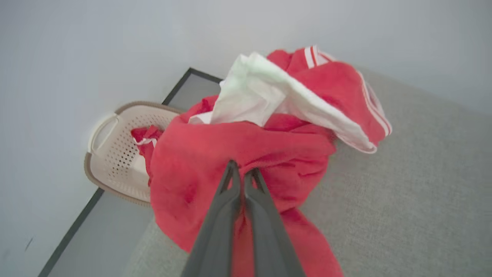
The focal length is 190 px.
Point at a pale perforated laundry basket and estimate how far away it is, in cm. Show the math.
Pixel: (113, 162)
Edge pixels: (112, 192), (143, 101)
Size in pixels = sqrt((143 - 112)^2 + (192 - 101)^2) = 96 px
True size ≈ 25.4 cm
Distance = focal length * true size / size in pixels = 190 * 25.4 / 96 = 50.3 cm
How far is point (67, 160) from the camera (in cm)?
42.3
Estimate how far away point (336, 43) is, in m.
0.379
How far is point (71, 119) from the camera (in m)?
0.395
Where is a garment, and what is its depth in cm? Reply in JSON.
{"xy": [146, 135], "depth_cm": 54.3}
